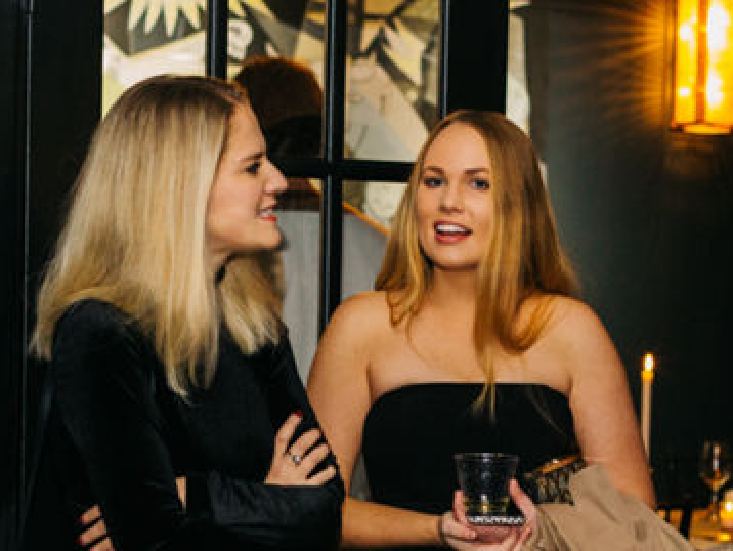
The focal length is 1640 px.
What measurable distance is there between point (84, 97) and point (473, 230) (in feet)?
2.39

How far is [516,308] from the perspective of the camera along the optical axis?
2.68 meters

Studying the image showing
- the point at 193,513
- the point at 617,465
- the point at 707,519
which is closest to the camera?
the point at 193,513

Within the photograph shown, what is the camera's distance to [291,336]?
3.10 metres

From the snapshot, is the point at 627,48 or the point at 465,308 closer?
the point at 465,308

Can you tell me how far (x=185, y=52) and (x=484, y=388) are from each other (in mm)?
853

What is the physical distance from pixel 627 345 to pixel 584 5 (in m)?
1.32

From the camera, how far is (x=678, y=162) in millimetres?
6398

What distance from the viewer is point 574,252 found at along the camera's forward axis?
6.27 m

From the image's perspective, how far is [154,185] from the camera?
238 centimetres

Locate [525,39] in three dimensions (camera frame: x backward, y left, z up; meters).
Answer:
(-6.30, -0.61, 0.90)

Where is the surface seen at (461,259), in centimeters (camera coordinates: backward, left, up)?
(-269, -16, 3)

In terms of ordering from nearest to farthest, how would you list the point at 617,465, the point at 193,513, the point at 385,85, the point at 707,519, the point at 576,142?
the point at 193,513 < the point at 617,465 < the point at 385,85 < the point at 707,519 < the point at 576,142

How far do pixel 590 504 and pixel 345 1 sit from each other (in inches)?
43.9

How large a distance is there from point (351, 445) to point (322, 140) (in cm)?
65

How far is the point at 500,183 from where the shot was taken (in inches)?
107

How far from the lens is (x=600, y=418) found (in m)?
2.65

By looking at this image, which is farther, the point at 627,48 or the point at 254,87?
the point at 627,48

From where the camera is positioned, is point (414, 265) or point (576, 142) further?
point (576, 142)

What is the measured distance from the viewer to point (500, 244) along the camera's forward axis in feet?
8.82

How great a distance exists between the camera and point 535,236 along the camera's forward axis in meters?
2.72

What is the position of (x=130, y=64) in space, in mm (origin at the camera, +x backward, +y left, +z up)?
(-2981, 416, 372)

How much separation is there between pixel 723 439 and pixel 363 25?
145 inches
